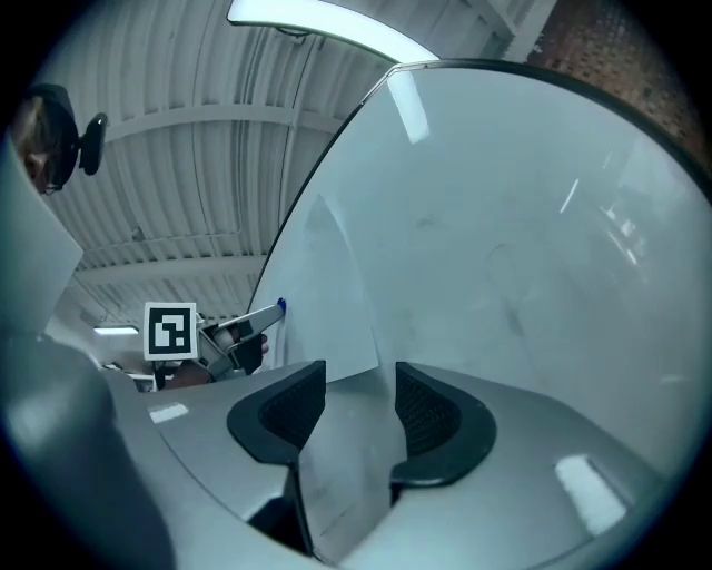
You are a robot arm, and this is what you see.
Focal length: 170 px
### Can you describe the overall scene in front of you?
I'm looking through a wide-angle lens at a large, glossy whitish board with a sheet of something thin and pale against it, just beyond my two dark gripper fingers. To the left, a hand-held device with a square marker is near the board's edge, and part of a person's head is visible. Overhead there is a pale ribbed ceiling with bright lights.

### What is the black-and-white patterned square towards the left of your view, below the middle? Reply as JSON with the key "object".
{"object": "fiducial marker"}

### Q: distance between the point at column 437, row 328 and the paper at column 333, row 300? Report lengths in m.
Just about 0.110 m.

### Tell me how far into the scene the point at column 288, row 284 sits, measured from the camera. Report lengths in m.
0.283 m from the camera.

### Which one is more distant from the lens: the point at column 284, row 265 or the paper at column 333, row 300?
The more distant is the point at column 284, row 265.

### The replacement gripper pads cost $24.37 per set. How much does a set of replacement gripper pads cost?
$24.37 per set

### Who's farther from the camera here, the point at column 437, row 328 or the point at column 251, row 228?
I think the point at column 251, row 228.

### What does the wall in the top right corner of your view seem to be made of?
It seems to be made of brick.

